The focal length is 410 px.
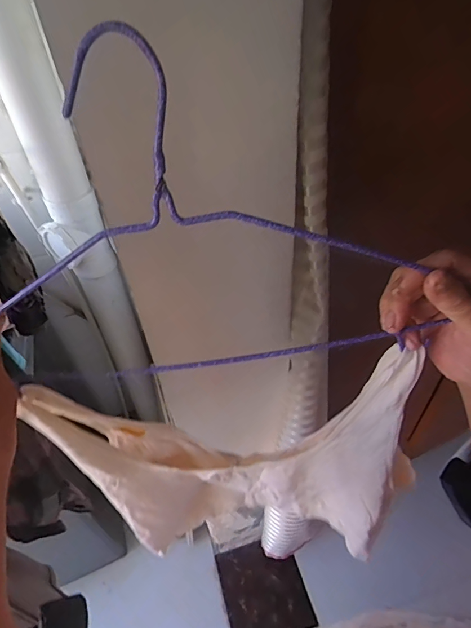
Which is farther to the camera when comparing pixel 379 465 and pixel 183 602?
pixel 183 602

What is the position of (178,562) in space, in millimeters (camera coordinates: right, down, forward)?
(-185, 809, 1350)

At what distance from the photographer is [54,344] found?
136.6 centimetres

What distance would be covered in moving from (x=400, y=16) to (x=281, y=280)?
36.6 cm

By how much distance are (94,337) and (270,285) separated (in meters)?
0.893

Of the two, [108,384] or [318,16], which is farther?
[108,384]

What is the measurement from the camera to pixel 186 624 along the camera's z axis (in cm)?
124.6

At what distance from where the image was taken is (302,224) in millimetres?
577

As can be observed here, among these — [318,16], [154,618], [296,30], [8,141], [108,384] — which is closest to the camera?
[296,30]

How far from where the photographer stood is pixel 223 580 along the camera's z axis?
1316 mm

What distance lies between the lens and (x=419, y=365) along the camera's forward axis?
31.6 cm

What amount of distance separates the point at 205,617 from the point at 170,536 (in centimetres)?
96.2

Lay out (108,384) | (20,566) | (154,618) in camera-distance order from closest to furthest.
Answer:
1. (20,566)
2. (154,618)
3. (108,384)

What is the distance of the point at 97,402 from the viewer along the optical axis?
1.604 meters

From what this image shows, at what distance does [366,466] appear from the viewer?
0.420m

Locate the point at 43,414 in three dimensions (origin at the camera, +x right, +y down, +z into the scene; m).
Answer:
(-0.162, 0.085, 0.351)

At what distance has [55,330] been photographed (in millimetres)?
1336

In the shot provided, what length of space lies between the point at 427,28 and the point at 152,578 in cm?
151.4

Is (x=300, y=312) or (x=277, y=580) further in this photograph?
(x=277, y=580)

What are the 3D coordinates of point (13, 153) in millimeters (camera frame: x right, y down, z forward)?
(-529, -381, 985)

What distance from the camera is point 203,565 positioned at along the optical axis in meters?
1.339

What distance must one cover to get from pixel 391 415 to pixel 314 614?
1247 mm

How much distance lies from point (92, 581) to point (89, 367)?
2.207ft
